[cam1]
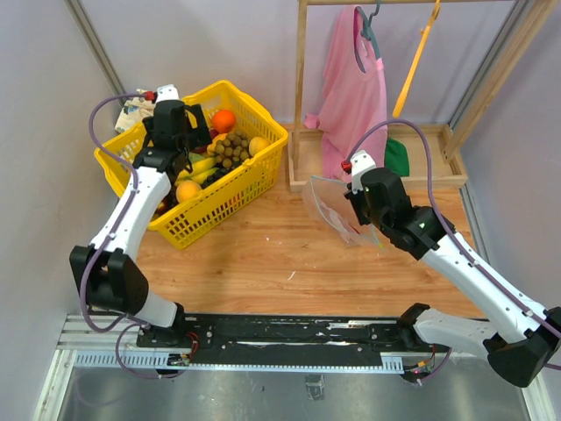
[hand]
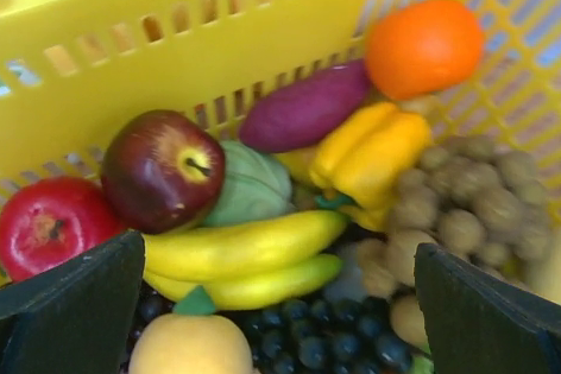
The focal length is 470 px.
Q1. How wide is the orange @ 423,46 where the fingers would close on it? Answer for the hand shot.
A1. 7.7 cm

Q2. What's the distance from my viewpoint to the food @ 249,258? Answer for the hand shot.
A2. 29.8 cm

